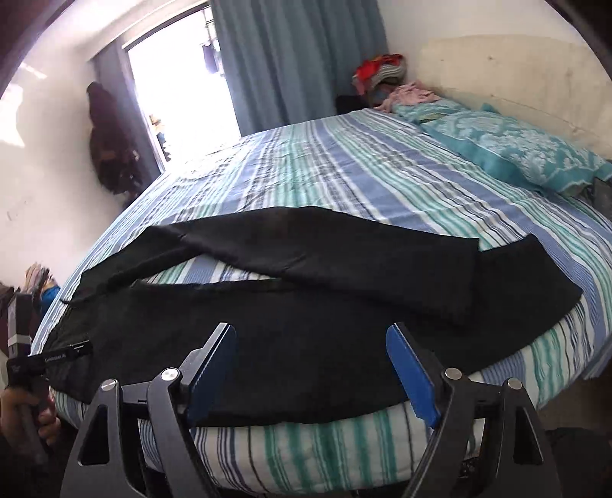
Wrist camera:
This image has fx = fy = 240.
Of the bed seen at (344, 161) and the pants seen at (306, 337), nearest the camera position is the pants.
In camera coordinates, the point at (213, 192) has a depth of 25.5 in.
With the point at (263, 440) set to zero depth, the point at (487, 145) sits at 10.8 in.
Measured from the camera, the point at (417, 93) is 38.5 in away.
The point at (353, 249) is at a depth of 11.6 in.
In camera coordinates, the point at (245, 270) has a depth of 12.6 in.
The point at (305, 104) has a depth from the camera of 74.4 in.
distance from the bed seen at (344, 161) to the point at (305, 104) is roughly 68.5 in
